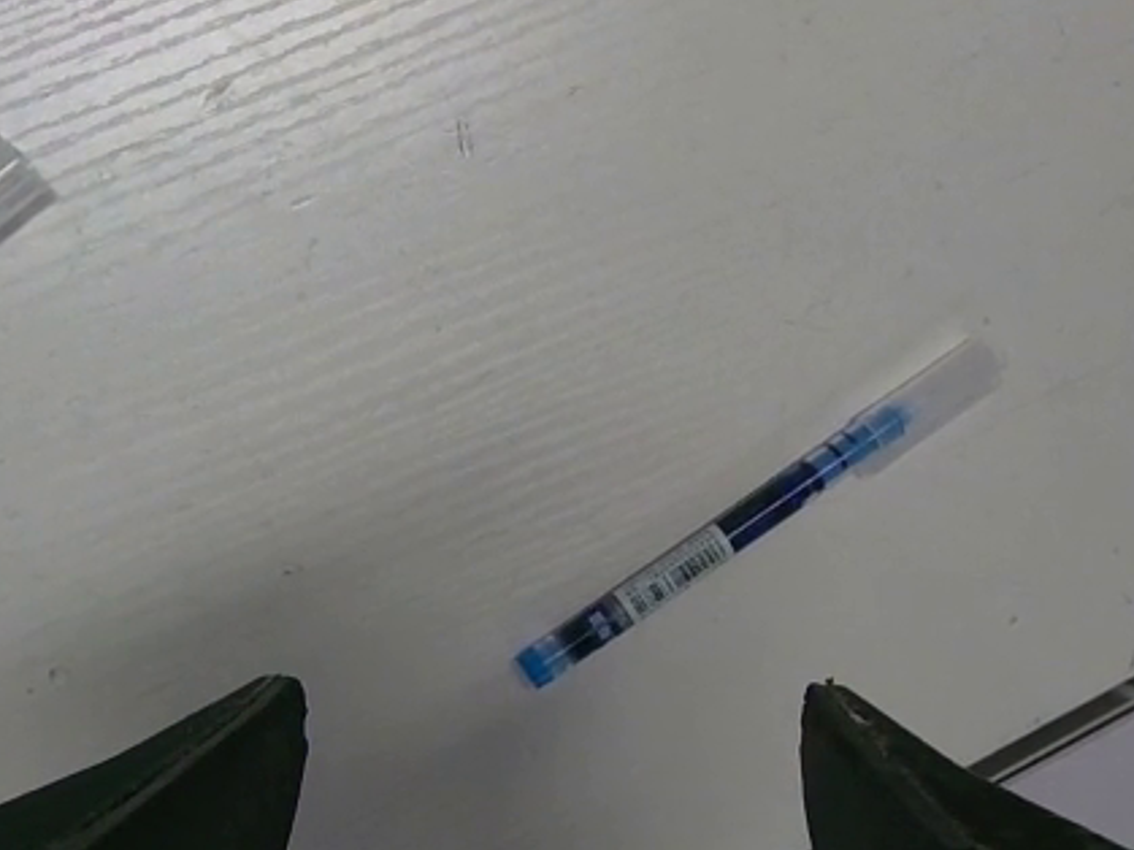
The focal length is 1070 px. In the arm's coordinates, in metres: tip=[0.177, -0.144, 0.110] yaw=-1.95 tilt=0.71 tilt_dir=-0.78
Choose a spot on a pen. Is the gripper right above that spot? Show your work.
Pen: pixel (756, 512)
Going straight down, the gripper lands at: (426, 558)
Offset right in the image ≈ 0.080 m
Offset up in the image ≈ 0.007 m
Image right, in the arm's axes = (cos(yaw), sin(yaw)) = (cos(-1.95), sin(-1.95)) = (-0.370, -0.929)
Image up, in the arm's axes = (-sin(yaw), cos(yaw)) = (0.929, -0.370)
Move = offset right × image right + offset up × image up = 0.080 × (-0.370, -0.929) + 0.007 × (0.929, -0.370) = (-0.023, -0.077) m
Target = tip + move = (0.177, -0.144) + (-0.023, -0.077) = (0.154, -0.221) m
Distance to move = √((-0.023)² + (-0.077)²) = 0.080 m
Lined up (within 0.02 m)? 0.080 ≥ 0.02, so no
